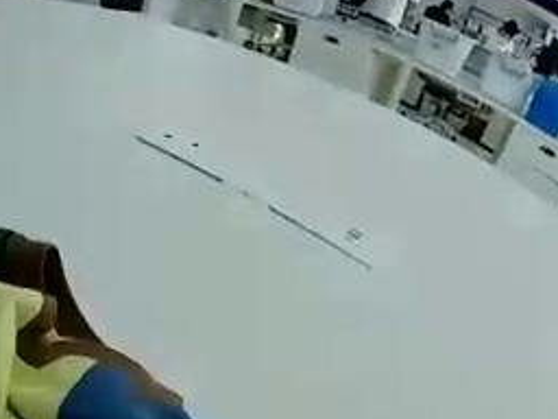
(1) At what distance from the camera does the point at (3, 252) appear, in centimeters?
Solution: ~20.3 centimeters
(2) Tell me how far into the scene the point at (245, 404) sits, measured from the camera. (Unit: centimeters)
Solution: ~23.8 centimeters
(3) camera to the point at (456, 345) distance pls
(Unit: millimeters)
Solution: ~343 millimeters
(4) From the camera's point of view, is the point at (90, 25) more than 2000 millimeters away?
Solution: No
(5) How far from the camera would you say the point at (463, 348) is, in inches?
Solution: ~13.5 inches
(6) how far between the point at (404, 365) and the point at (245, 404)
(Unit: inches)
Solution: ~5.1 inches
